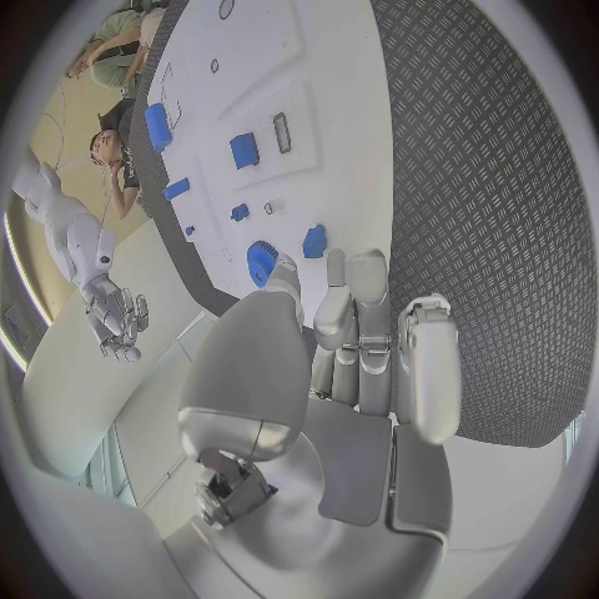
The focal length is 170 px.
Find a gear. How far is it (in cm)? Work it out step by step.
Pixel: (260, 261)
Edges: (251, 278), (268, 243)
Apparent size = sqrt((268 - 251)^2 + (278 - 243)^2) = 39 px
Actual size: about 4.6 cm
Depth = focal length * actual size / apparent size = 170 * 4.6 / 39 = 20.1 cm
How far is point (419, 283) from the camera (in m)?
0.12
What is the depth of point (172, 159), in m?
0.20
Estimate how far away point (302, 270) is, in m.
0.18
